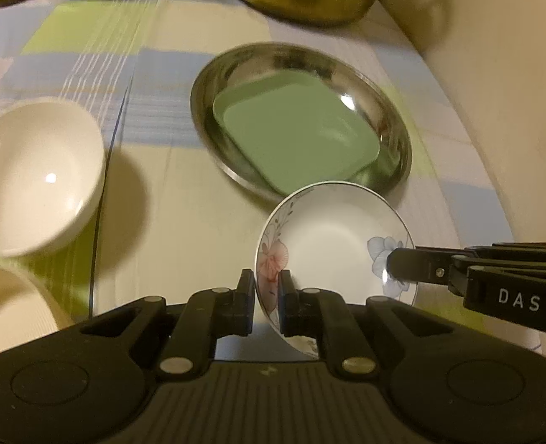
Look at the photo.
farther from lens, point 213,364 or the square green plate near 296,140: the square green plate near 296,140
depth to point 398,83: 40 cm
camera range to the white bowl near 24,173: 18 cm
